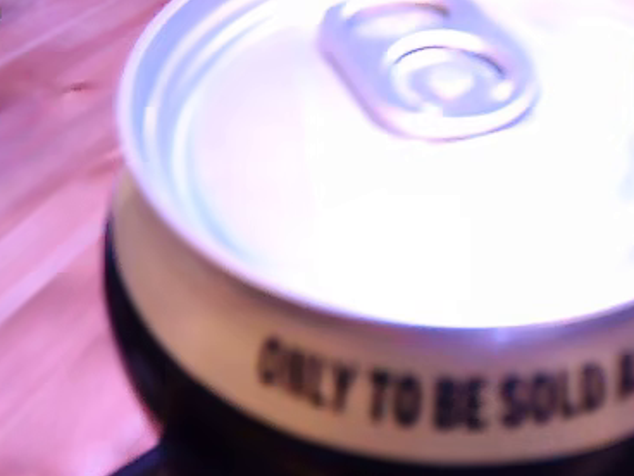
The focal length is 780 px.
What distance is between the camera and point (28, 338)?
401 mm

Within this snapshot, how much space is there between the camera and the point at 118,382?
0.378 meters

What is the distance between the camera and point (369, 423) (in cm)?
6.7

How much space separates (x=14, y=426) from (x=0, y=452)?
0.53 inches

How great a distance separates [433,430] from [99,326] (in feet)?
1.185

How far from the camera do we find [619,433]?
67 millimetres

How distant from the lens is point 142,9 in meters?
0.684

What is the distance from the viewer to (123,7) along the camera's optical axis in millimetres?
687

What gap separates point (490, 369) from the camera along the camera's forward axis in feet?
0.213

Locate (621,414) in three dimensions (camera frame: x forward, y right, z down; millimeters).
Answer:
(67, 27, 16)

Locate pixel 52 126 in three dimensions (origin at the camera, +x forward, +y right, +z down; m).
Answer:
(0.547, -0.175, -0.074)

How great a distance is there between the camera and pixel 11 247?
1.488 ft

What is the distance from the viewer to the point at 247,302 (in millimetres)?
71

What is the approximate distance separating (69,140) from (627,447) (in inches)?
20.06

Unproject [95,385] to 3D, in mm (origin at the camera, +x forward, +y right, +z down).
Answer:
(377, -103, 69)
